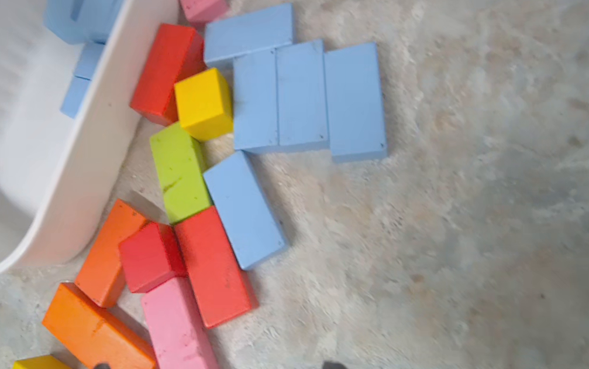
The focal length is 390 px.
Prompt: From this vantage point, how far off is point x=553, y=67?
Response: 228 mm

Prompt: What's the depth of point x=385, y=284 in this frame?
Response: 224 mm

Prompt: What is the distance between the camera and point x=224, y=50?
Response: 258 mm

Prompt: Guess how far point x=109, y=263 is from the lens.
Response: 245 mm

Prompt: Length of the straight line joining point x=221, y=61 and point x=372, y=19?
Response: 99 mm

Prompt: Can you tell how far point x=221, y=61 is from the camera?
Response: 259 mm

